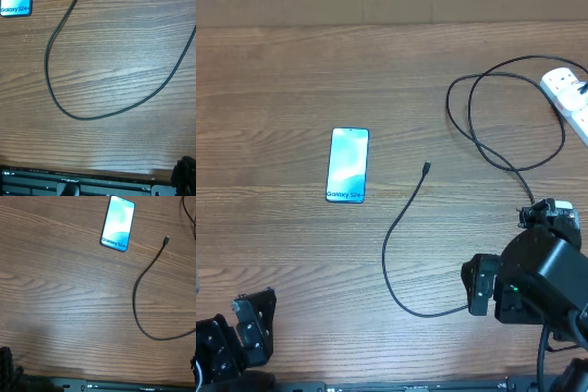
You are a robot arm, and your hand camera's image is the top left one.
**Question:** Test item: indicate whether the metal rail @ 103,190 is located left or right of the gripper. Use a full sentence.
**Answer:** Measured against the claw, the metal rail @ 103,190 lies right.

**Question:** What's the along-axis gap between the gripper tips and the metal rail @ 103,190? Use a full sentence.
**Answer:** Measured along the approach axis, the fingertips are short of the metal rail @ 103,190 by 18.2 centimetres.

